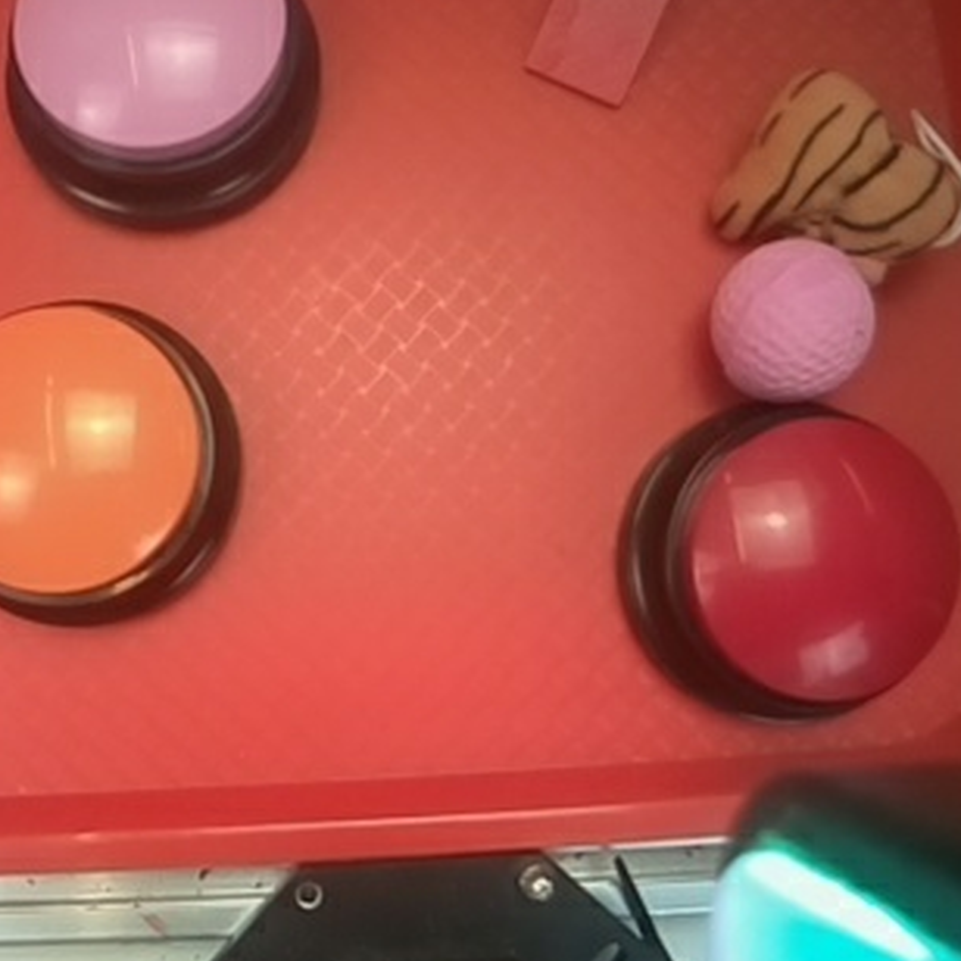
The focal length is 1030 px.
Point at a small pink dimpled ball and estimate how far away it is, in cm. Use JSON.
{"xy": [794, 319], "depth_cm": 25.3}
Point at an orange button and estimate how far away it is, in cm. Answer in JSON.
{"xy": [63, 453], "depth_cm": 25.6}
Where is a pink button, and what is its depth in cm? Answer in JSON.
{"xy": [154, 32], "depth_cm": 25.7}
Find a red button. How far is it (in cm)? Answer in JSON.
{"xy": [815, 550], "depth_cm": 25.2}
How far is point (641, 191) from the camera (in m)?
0.29
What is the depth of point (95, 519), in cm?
25.7
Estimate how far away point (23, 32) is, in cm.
25.8
